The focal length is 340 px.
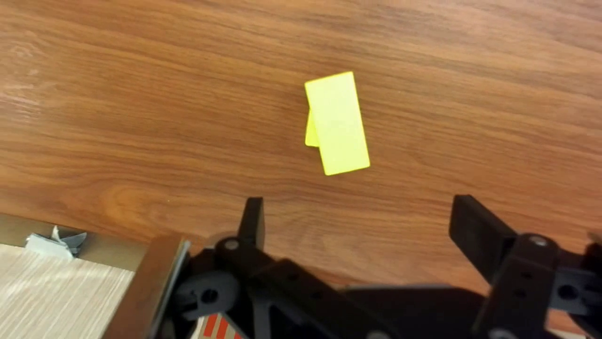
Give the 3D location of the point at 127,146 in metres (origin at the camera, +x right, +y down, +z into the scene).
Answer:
(-0.137, -0.019, 0.271)

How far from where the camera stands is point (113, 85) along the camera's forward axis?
10.08 inches

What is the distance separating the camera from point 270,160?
267 mm

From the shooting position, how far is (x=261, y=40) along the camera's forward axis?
0.787 feet

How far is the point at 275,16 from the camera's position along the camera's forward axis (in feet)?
0.77

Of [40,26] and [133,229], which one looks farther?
[133,229]

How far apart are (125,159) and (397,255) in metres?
0.23

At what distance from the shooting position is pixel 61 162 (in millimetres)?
278

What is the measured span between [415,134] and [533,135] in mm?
84

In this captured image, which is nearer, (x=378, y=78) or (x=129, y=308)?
(x=129, y=308)

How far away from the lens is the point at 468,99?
0.801 feet

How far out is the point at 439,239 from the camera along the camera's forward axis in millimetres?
279

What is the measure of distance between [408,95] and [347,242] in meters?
0.12

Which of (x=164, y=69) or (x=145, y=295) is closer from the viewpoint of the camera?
(x=145, y=295)

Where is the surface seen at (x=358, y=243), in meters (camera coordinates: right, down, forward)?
(0.046, 0.060, 0.284)

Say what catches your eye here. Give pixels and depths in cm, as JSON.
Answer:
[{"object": "pale streaked panel", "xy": [57, 291], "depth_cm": 28.9}]

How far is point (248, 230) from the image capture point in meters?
0.12

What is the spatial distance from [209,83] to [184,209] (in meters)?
0.11
